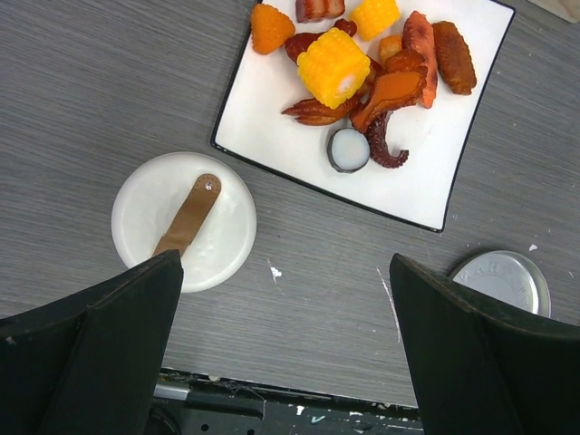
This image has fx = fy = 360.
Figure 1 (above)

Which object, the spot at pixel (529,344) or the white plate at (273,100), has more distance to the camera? the white plate at (273,100)
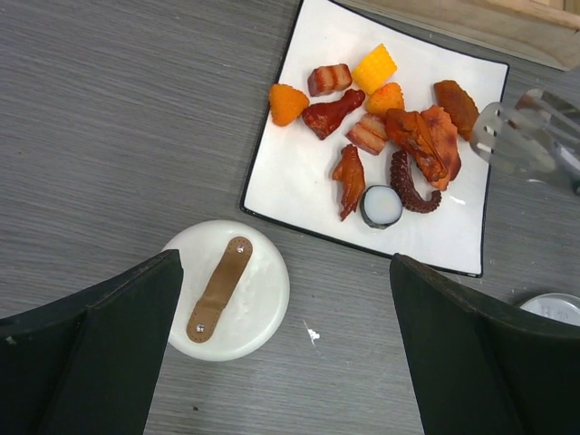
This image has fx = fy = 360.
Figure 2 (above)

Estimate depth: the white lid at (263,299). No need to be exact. about 11 in
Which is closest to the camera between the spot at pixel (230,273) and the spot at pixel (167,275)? the spot at pixel (167,275)
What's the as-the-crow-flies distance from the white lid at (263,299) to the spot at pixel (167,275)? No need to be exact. about 6 in
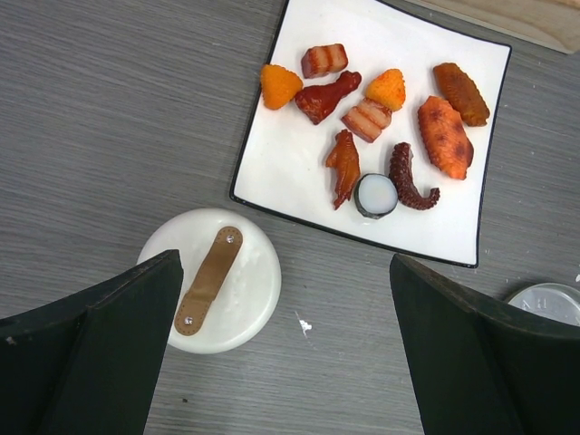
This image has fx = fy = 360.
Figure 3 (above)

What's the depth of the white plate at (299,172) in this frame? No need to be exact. about 11 in
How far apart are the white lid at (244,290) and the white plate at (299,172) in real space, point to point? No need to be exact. about 4 in
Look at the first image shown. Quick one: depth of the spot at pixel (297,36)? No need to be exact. about 10 in
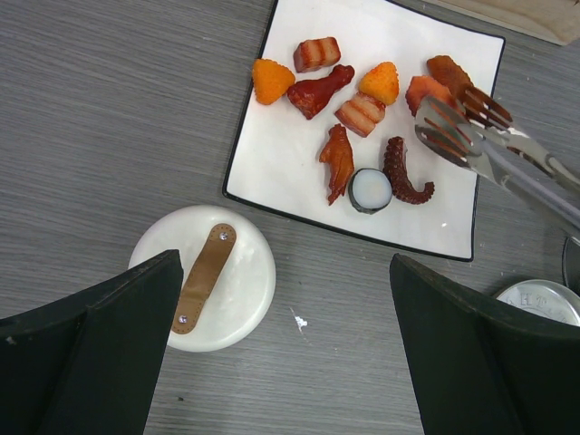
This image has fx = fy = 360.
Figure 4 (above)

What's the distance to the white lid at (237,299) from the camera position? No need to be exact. about 10 in
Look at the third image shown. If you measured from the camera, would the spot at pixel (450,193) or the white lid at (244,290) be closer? the white lid at (244,290)
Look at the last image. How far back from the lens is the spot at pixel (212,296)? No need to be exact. about 10 in
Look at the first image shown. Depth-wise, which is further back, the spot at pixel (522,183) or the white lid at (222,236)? the spot at pixel (522,183)
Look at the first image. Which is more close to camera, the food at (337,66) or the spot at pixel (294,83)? the food at (337,66)
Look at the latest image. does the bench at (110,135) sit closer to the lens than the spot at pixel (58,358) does no
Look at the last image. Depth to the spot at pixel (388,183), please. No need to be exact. about 11 in
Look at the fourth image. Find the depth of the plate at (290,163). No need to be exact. about 11 in
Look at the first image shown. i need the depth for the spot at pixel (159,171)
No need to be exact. about 10 in
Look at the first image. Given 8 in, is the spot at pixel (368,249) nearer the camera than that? no
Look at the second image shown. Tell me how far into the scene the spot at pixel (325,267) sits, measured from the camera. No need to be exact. about 12 in
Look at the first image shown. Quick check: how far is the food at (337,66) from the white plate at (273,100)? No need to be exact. about 2 in
